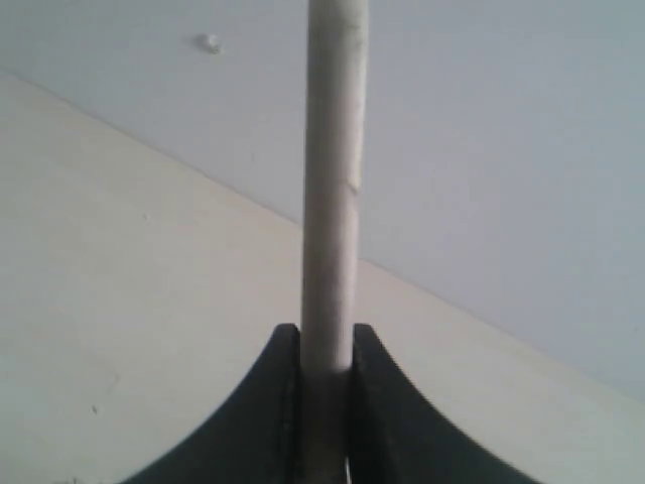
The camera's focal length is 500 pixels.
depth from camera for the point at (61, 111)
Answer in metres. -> 0.49 m
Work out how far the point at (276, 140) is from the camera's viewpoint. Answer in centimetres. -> 50 cm
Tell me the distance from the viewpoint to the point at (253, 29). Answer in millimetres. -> 451 mm
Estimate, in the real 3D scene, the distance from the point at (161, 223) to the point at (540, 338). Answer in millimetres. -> 437 mm
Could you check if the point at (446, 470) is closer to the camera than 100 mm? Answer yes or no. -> yes
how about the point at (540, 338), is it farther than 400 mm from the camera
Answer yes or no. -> yes
